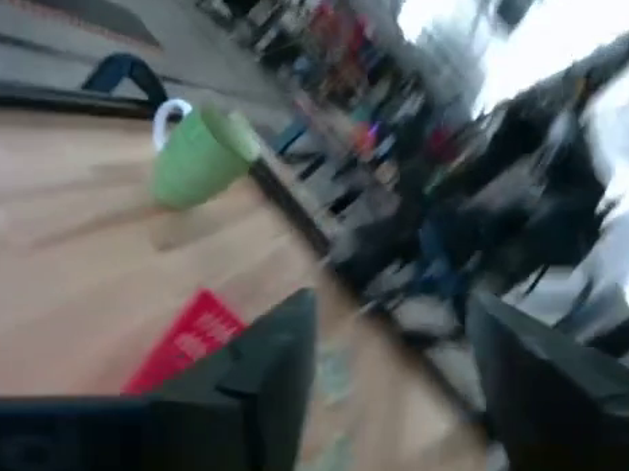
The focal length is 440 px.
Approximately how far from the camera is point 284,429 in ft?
0.276

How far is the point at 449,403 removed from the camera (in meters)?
0.753

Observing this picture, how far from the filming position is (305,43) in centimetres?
450.8

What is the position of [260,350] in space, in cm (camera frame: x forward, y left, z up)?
(7.6, 0.9, -2.0)

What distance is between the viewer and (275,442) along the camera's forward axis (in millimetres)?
79

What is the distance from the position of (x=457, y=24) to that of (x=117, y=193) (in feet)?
13.500

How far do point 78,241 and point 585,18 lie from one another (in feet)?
13.469

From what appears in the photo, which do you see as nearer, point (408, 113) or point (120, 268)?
point (120, 268)

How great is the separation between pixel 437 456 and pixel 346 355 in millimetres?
190

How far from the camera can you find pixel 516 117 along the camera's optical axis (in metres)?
0.641

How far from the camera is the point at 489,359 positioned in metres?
0.097

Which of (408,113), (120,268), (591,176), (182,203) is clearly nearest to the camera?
(120,268)

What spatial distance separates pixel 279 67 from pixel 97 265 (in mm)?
4628

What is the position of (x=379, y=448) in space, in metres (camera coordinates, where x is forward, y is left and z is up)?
(0.492, -0.075, -0.245)

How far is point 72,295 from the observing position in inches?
13.40

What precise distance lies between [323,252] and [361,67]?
12.665 feet

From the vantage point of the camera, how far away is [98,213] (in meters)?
0.422

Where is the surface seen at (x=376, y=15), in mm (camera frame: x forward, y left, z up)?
(4151, -600, 2118)

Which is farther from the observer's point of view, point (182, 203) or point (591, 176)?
point (182, 203)

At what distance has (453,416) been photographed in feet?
2.380

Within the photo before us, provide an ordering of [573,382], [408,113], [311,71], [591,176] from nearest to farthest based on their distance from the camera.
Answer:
[573,382] → [591,176] → [408,113] → [311,71]

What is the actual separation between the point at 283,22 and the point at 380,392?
15.501 feet

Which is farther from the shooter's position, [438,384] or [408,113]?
[408,113]
